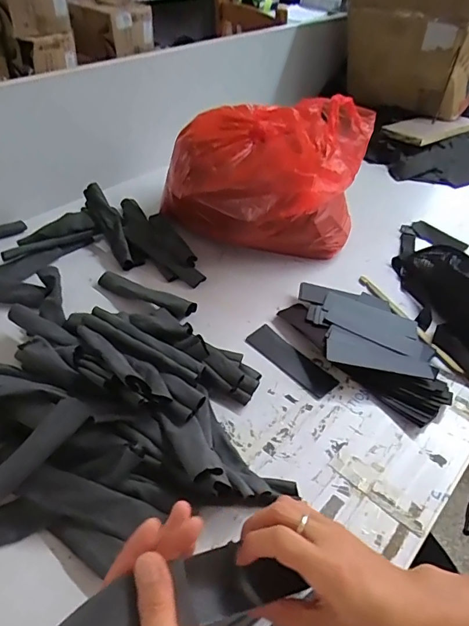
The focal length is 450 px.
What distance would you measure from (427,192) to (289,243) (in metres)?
0.564

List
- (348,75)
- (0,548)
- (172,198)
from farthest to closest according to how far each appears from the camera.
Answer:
(348,75) → (172,198) → (0,548)

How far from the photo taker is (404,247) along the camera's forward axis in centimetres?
95.2

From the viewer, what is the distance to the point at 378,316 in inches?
29.38

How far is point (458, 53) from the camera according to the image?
3.985ft

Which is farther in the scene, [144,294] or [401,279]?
[401,279]

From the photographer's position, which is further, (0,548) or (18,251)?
(18,251)

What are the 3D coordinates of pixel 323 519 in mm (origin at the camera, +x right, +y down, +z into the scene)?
(68, 158, 341)

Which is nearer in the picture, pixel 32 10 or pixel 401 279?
pixel 401 279

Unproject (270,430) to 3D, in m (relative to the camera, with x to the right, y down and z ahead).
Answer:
(0.047, 0.155, 0.592)

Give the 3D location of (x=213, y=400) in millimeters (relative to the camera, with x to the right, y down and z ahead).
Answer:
(-29, 121, 618)

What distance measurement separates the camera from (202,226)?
0.827 m

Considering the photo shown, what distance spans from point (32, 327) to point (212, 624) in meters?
0.468

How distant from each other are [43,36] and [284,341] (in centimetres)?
186.5

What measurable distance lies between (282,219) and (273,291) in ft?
0.432

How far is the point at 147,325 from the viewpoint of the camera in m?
0.629

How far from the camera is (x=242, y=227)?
2.526 ft

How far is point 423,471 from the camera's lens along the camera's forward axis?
1.850 ft

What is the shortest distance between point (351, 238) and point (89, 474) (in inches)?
27.25

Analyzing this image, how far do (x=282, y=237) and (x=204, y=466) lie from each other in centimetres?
44.9

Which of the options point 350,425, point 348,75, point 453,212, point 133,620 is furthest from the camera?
point 348,75

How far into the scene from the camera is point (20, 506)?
0.477 meters

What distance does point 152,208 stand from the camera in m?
0.932
